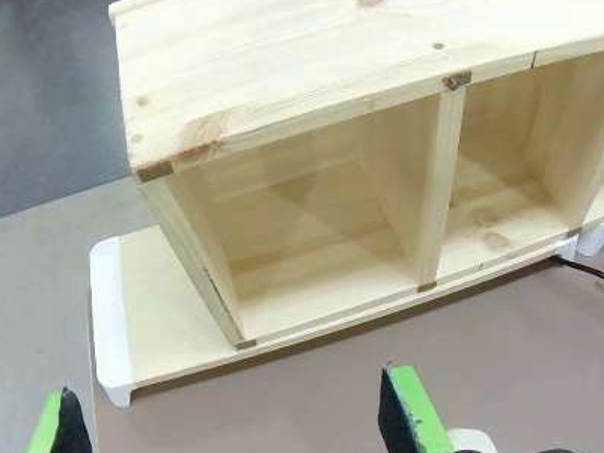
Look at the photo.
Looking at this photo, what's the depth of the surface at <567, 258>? Approximately 58.8 centimeters
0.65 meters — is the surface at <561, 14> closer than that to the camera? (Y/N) Y
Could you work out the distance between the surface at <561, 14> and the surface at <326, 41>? Approximately 17.5 centimeters
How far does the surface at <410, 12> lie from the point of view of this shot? Approximately 35.7 centimeters
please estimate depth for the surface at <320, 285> Approximately 55.2 centimeters
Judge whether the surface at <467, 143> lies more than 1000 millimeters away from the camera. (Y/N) N
